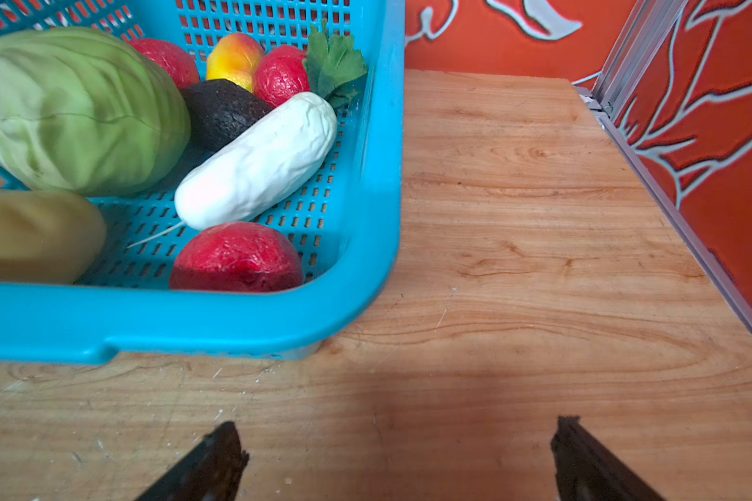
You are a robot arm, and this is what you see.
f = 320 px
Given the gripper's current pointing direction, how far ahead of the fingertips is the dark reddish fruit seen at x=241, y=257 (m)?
0.065 metres
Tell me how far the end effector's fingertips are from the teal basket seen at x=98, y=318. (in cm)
7.8 centimetres
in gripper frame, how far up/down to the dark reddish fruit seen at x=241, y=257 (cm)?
up 2.2 centimetres
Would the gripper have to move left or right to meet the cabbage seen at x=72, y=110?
left
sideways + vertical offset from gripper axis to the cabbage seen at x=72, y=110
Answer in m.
left 0.161 metres / up 0.075 metres
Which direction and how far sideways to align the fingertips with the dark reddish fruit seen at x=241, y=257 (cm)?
left 6.7 centimetres
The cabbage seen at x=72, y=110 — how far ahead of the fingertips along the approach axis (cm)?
11.3 centimetres
